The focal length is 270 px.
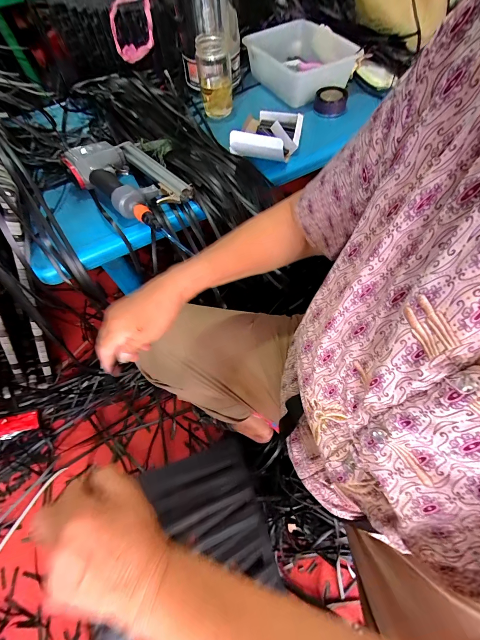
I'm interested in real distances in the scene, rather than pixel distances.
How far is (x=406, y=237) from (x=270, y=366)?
1.034 feet

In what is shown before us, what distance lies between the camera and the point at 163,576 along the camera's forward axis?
0.710ft

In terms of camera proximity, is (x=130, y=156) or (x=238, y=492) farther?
(x=130, y=156)

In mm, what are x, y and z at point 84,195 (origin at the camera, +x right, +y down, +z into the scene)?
(-333, -266, 571)

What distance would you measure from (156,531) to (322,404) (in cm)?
19.2

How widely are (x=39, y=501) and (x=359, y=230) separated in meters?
1.037

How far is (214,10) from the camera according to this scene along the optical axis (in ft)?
1.886

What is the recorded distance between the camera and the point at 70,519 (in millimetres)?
230

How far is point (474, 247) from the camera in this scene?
144 millimetres

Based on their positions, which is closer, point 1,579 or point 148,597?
point 148,597

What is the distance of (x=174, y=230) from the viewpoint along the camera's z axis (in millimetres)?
544

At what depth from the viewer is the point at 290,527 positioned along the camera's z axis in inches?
26.30

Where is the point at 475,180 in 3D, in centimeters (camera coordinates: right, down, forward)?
(13.3, -7.9, 15.1)

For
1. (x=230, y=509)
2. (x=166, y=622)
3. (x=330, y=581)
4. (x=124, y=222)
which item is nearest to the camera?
(x=166, y=622)

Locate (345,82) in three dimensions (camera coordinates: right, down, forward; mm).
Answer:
(277, -626, 702)

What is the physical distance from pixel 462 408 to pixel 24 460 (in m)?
1.052

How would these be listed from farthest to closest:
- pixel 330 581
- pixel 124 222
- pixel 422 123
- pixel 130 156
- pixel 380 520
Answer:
pixel 330 581 > pixel 130 156 > pixel 124 222 > pixel 380 520 > pixel 422 123

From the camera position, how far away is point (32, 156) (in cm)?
63.9

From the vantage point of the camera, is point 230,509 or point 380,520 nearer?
point 380,520

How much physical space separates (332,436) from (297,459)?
0.122 meters

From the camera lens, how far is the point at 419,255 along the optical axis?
0.181 metres

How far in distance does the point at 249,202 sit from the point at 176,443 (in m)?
0.684

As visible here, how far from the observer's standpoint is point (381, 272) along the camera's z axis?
0.690ft
